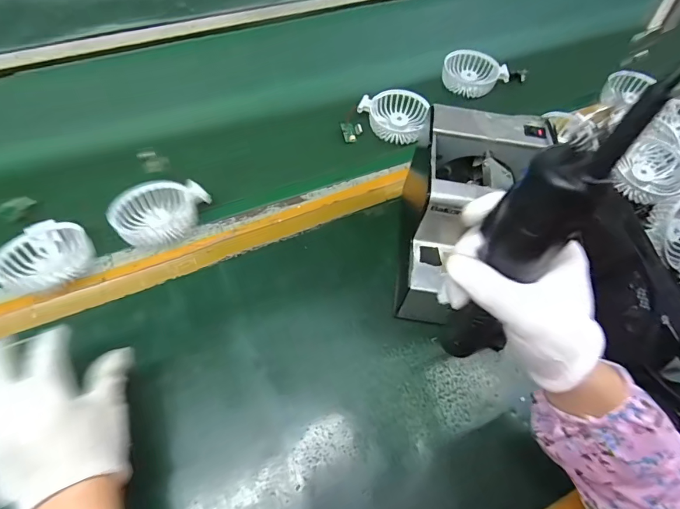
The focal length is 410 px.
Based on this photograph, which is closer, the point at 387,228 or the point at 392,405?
the point at 392,405

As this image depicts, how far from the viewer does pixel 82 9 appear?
689 mm

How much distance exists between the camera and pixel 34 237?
0.464 metres

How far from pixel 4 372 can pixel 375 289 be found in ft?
1.109

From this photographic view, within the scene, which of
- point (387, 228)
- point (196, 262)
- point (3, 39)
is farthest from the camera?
point (3, 39)

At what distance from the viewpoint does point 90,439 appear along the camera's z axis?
0.981 ft

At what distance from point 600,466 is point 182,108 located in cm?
77.4

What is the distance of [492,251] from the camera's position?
0.818 ft

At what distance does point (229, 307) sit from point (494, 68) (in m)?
0.538

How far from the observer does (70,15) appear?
0.684 m

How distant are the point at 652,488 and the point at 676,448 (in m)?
0.031

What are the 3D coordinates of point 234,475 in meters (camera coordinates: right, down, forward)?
(-0.095, 0.200, 0.369)

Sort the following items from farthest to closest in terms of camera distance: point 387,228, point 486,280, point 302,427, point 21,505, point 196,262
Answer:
point 387,228 → point 196,262 → point 302,427 → point 21,505 → point 486,280

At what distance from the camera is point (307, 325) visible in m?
0.433

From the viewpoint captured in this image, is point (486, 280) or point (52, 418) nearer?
point (486, 280)

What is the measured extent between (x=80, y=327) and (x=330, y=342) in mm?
255

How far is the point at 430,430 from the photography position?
1.295ft

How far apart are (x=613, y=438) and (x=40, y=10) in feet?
3.152

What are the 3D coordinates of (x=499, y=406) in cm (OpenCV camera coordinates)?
(16.1, 15.4, 41.2)

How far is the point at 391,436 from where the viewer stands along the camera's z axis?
0.390 metres

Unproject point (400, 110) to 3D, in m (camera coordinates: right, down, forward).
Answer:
(0.089, -0.212, 0.599)

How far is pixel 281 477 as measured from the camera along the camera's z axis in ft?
1.205

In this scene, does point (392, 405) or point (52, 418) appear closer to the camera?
point (52, 418)
